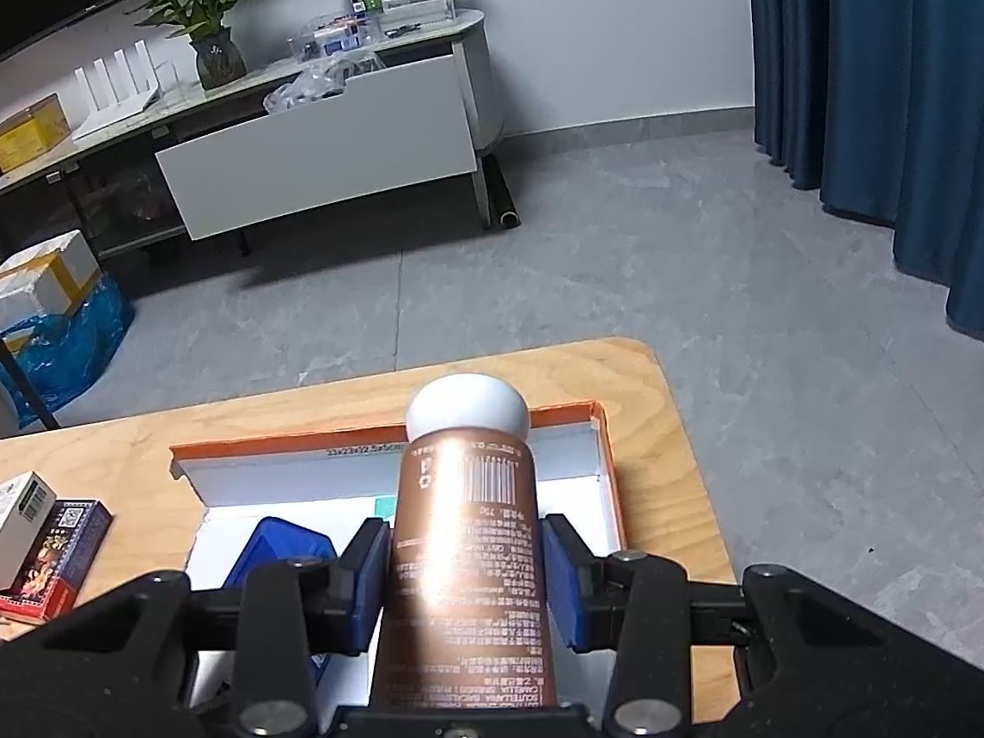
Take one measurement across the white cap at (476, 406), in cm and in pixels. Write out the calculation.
Real span ≈ 2.9 cm
Edge pixels: (408, 408), (526, 405)
Span in pixels = √((526 − 408)² + (408 − 405)²) = 118 px
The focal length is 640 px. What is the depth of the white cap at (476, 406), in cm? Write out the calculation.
Distance = focal length × real span / span in pixels = 640 × 2.9 / 118 = 15.7 cm
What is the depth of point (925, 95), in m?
0.789
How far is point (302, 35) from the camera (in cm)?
123.8
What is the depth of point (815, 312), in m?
0.967
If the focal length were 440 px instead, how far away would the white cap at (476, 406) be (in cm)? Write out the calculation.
Distance = focal length × real span / span in pixels = 440 × 2.9 / 118 = 10.8 cm
